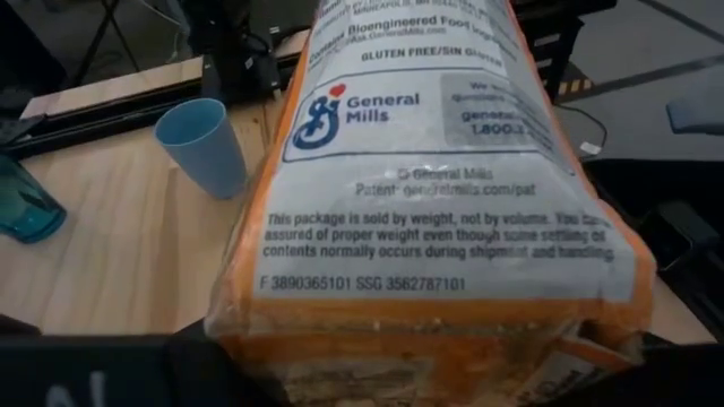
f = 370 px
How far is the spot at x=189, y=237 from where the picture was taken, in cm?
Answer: That's 41.7 centimeters.
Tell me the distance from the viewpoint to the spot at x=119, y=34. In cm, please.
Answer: Roughly 257.4 centimeters from the viewpoint.
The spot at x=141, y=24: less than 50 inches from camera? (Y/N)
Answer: N
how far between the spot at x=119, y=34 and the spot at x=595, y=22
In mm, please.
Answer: I'd say 3129 millimeters.
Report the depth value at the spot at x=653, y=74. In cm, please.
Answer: Maybe 177.6 centimeters.
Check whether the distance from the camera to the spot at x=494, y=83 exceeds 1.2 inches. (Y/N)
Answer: Y
